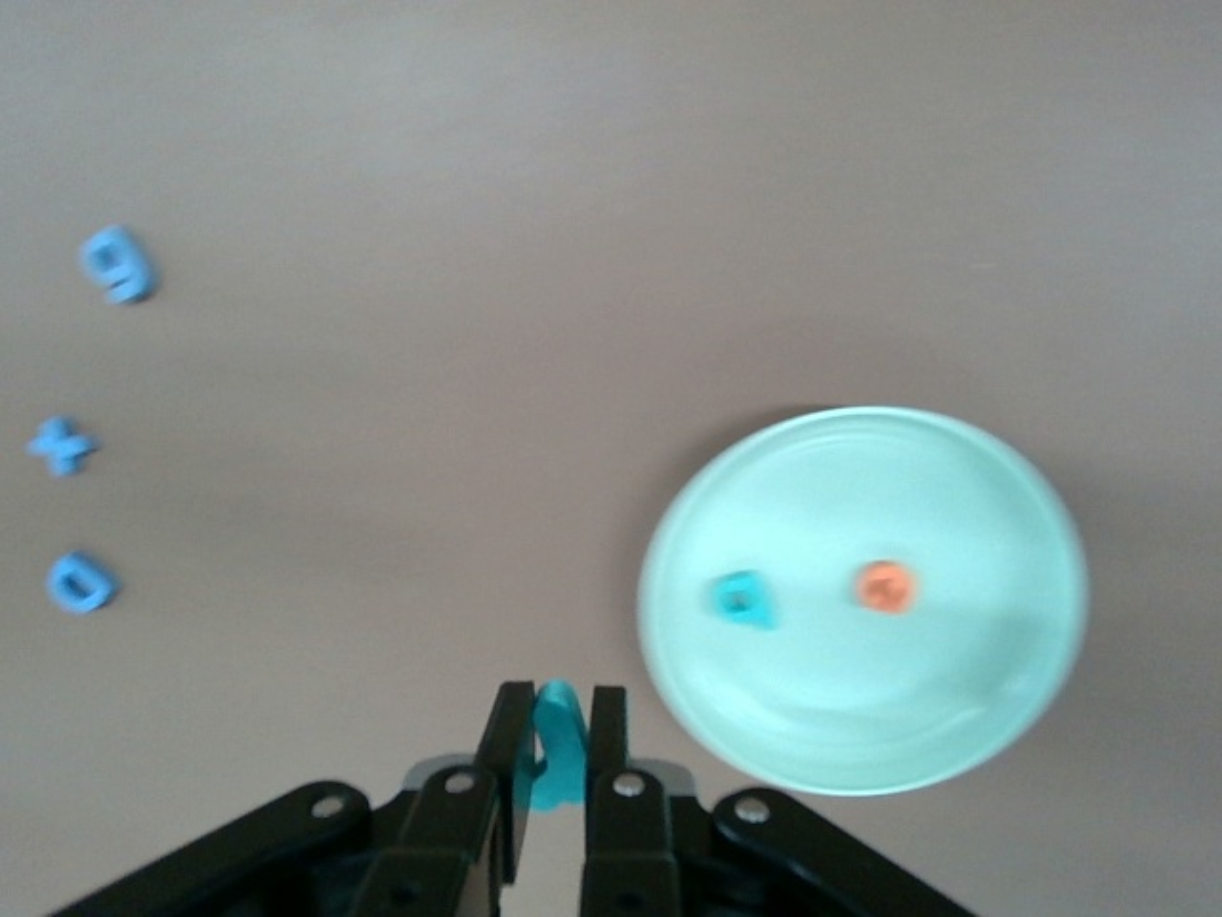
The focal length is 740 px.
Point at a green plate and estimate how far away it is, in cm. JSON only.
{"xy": [833, 673], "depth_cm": 37.6}
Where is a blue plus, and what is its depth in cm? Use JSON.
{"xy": [65, 447], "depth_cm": 39.0}
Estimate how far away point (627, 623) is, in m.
0.387
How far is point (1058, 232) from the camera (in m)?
0.316
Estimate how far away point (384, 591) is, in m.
0.399
